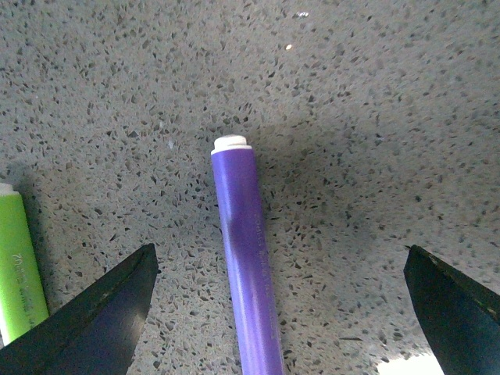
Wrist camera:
The depth of the purple pen at <233, 159> is 11cm.
